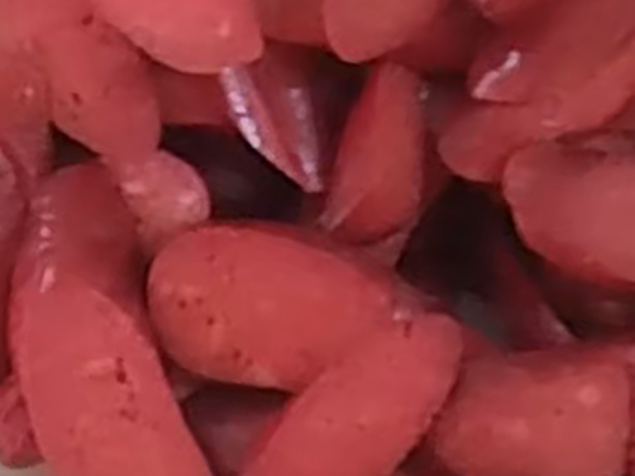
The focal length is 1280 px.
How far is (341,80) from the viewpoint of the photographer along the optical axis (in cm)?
37.4

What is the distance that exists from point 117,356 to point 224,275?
36 millimetres

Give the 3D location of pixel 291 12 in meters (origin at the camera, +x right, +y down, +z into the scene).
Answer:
(-0.007, -0.061, 0.342)

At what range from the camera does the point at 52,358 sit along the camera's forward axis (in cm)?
33.5

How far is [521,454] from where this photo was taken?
356 mm

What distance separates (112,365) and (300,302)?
2.10 inches

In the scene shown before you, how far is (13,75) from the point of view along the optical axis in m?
0.341

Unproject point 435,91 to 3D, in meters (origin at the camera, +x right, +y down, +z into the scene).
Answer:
(0.034, -0.043, 0.377)

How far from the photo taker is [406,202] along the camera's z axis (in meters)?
0.358

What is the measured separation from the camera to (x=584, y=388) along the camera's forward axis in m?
0.354

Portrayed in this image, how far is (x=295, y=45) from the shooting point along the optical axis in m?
0.347

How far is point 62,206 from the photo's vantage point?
1.156 ft

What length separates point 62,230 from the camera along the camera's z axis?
1.145 ft

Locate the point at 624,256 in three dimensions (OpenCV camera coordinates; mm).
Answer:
(83, 5, 363)

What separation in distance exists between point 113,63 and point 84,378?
8.6 centimetres

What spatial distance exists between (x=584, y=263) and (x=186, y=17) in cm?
12.9
